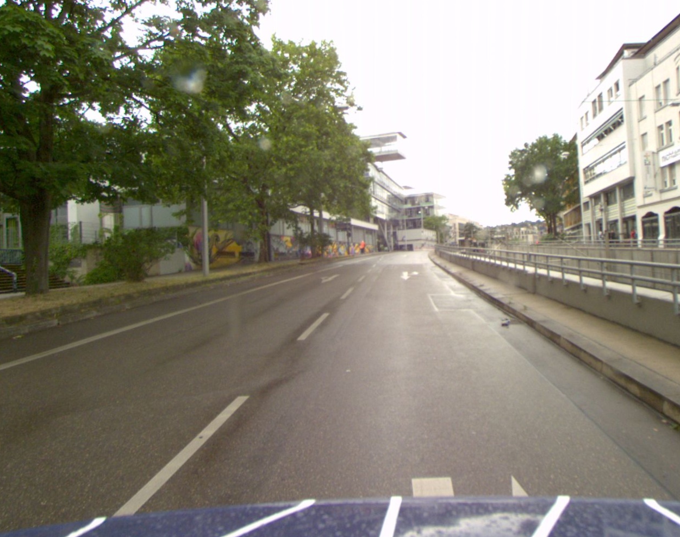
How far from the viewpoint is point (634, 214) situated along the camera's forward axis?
46488mm

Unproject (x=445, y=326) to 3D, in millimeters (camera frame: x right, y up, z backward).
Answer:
(2106, -1127, -9462)

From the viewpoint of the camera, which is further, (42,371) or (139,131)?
(139,131)

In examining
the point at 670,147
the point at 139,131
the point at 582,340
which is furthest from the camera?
the point at 670,147

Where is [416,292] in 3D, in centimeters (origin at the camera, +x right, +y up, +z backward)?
(254, -77, -1575)

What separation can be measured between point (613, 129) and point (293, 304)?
47.5 m

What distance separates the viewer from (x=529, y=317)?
9.02 meters

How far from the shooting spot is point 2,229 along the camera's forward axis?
1425 inches

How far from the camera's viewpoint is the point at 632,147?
4285 cm

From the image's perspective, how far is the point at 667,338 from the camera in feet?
18.3

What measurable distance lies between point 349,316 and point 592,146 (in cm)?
5410

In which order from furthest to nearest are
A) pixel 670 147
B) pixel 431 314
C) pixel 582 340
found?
pixel 670 147, pixel 431 314, pixel 582 340

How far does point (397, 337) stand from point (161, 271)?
2711 centimetres

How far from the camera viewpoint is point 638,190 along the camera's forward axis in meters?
42.7

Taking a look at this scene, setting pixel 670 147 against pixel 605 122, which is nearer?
pixel 670 147

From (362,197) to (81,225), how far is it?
62.4 ft

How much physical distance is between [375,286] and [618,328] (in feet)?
38.6

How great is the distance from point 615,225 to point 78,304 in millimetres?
59294

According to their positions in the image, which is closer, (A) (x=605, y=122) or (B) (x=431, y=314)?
(B) (x=431, y=314)

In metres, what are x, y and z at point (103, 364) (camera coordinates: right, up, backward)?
(-3.59, -1.48, -8.23)

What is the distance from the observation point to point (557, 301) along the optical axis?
976 centimetres

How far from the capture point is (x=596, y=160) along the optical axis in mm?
53125

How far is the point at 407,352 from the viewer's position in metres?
7.55
